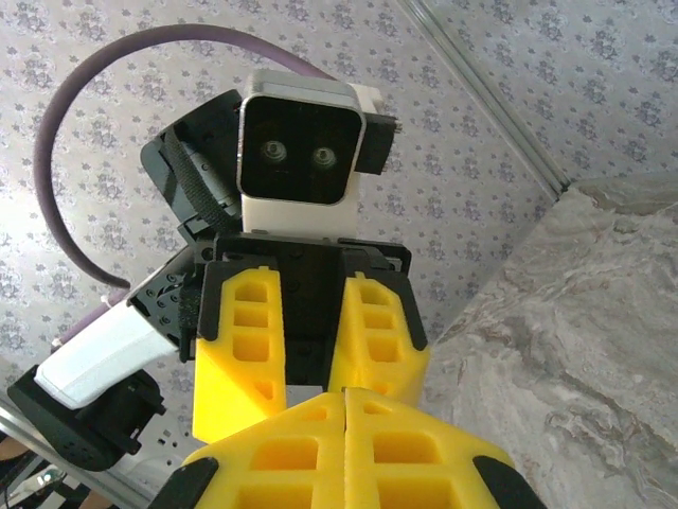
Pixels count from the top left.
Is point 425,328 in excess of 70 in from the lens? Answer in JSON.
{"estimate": false}
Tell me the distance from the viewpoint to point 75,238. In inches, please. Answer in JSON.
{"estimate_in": 26.5}
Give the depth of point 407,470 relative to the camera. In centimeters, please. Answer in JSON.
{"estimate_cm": 6.1}
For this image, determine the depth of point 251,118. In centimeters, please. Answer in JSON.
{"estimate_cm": 14.7}
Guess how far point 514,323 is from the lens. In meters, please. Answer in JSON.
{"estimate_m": 0.657}
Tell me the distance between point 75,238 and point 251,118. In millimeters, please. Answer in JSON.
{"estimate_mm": 664}
